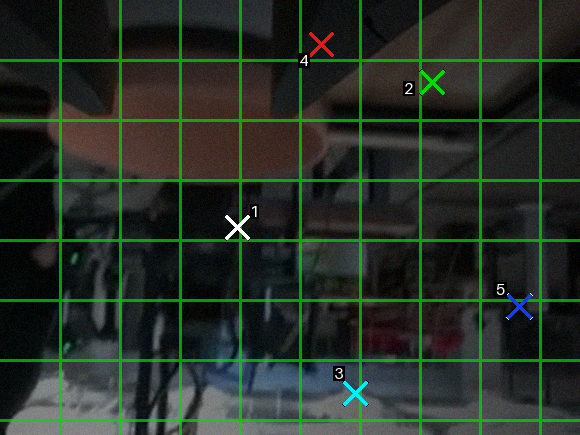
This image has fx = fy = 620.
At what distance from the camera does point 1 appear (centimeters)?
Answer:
Point 1 sits 59.5 cm from the camera.
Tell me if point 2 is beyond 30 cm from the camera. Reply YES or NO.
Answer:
YES
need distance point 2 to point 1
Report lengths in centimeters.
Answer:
distance from point 2 to point 1 is roughly 29.9 cm
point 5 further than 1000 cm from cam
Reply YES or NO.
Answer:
NO
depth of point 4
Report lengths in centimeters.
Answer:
The camera sees point 4 at a depth of 7.7 cm.
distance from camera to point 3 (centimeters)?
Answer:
The distance from the camera to point 3 is 533.7 cm.
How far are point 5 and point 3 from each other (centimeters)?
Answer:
As the crow flies, point 5 to point 3 is 165.7 cm.
